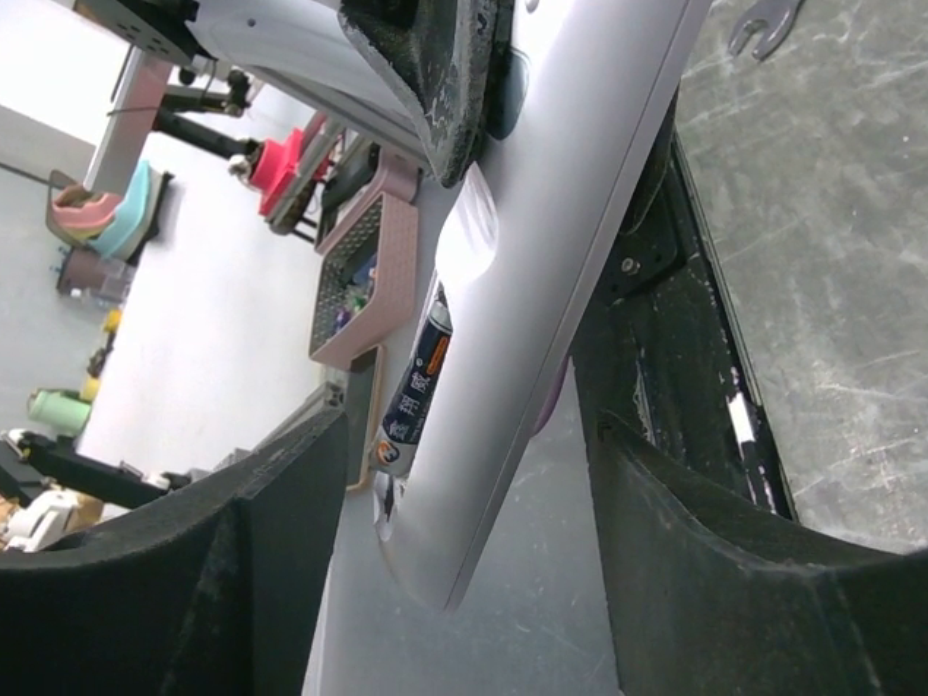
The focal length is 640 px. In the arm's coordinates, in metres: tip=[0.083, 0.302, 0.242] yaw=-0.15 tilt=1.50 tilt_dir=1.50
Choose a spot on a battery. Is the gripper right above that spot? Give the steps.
Battery: pixel (393, 446)
Going straight down, the gripper lands at: (465, 421)
Error right in the picture ≈ -0.002 m
Error up in the picture ≈ -0.010 m
Picture right, in the arm's axes = (cos(yaw), sin(yaw)) = (cos(-0.15), sin(-0.15)) = (0.989, -0.149)
Picture up, in the arm's axes = (-sin(yaw), cos(yaw)) = (0.149, 0.989)
Move = error right × picture right + error up × picture up = -0.002 × (0.989, -0.149) + (-0.010) × (0.149, 0.989) = (-0.003, -0.010) m
Target = tip + move = (0.083, 0.302) + (-0.003, -0.010) = (0.080, 0.292) m
Length of the move = √((-0.003)² + (-0.010)²) = 0.010 m
Lined up (within 0.02 m)? 0.010 < 0.02, so yes
